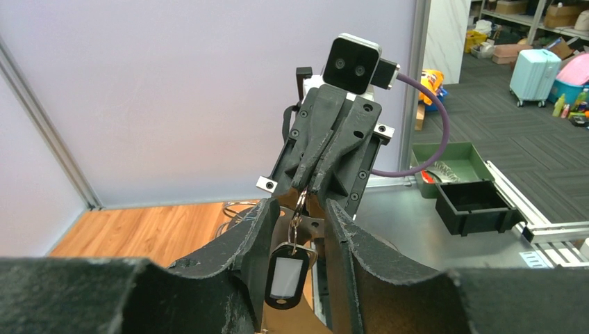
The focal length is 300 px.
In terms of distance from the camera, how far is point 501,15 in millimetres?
4642

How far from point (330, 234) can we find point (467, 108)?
3.586 metres

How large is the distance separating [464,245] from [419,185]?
22.5cm

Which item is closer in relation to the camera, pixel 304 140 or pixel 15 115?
pixel 304 140

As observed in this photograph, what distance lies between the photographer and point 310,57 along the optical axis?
75.1 centimetres

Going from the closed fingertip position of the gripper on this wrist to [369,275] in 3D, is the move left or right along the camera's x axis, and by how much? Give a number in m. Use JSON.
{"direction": "right", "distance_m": 0.017}

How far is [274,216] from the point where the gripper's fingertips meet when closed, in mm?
13

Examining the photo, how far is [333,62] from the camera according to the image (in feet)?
0.839

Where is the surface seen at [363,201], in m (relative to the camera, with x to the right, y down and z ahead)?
(0.183, 0.090, 0.863)

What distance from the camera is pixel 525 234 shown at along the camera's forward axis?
70.3cm

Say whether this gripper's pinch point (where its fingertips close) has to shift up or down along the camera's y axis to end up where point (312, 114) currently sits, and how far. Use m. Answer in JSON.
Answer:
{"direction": "up", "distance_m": 0.057}

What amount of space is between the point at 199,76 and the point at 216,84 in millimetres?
45

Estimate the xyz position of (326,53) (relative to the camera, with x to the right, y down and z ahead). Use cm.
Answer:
(6.7, -29.0, 74.5)

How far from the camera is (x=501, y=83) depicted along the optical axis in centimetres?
363.5

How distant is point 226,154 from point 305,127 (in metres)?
0.711

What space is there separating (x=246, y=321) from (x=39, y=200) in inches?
39.72

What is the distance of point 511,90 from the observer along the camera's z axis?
342.5 centimetres

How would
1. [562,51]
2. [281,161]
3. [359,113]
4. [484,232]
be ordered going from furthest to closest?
[562,51]
[484,232]
[281,161]
[359,113]

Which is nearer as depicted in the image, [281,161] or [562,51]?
[281,161]

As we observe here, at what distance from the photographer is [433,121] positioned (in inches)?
116.81

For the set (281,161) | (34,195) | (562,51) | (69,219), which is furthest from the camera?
(562,51)

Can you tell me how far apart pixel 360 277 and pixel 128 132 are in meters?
0.949

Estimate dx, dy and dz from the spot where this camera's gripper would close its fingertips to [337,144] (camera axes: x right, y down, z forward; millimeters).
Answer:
(26, -34, 47)

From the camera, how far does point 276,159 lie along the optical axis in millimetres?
914

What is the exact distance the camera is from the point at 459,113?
3076 millimetres

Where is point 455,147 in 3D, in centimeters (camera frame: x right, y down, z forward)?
(49.4, -7.2, 94.9)

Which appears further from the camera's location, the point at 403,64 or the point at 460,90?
the point at 460,90
